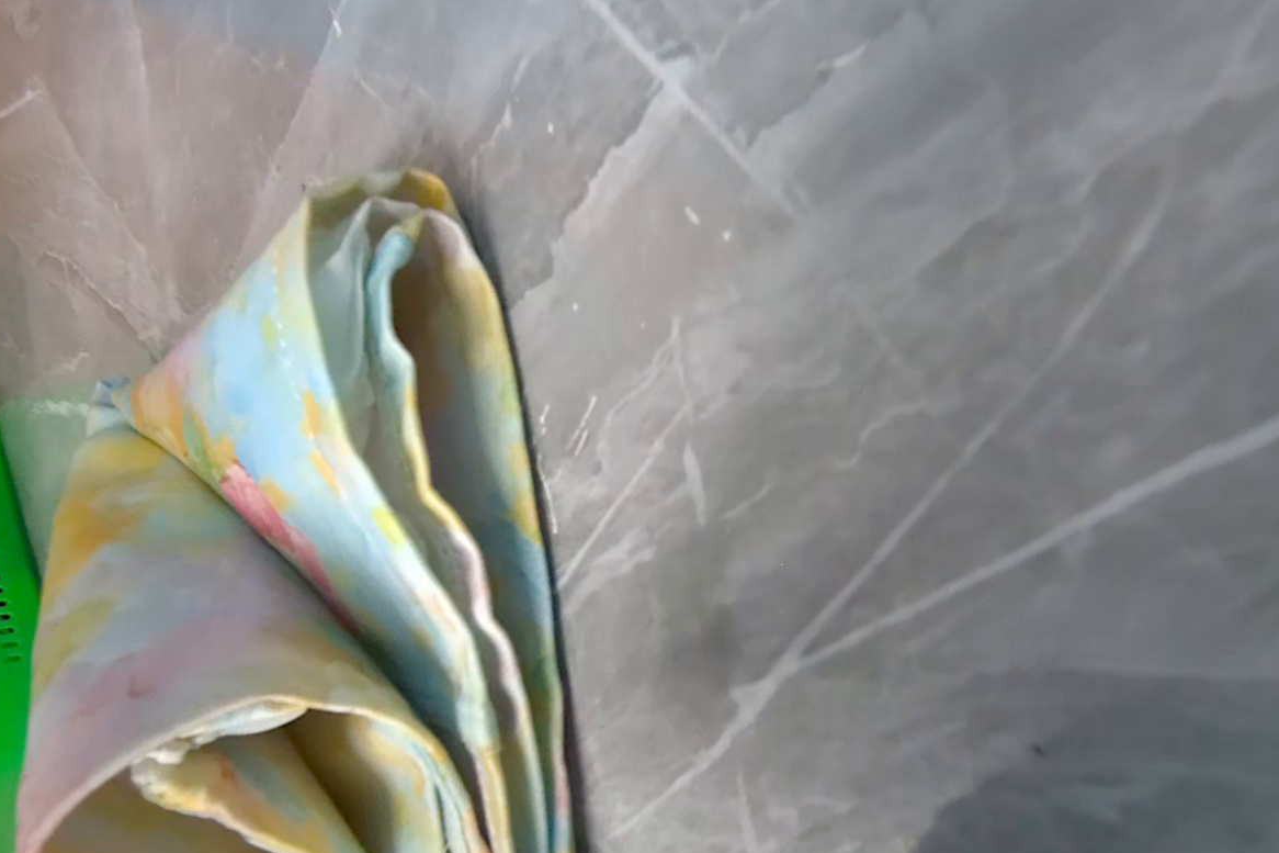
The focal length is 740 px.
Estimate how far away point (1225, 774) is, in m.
0.074
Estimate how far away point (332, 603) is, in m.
0.147
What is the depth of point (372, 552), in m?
0.135
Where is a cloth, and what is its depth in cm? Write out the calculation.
Position in the image: (343, 528)
Edges: (29, 737), (556, 666)
Apparent size = sqrt((556 - 29)^2 + (737 - 666)^2) = 532 px
Actual size: about 9.3 cm
Depth = focal length * actual size / apparent size = 740 * 9.3 / 532 = 12.9 cm
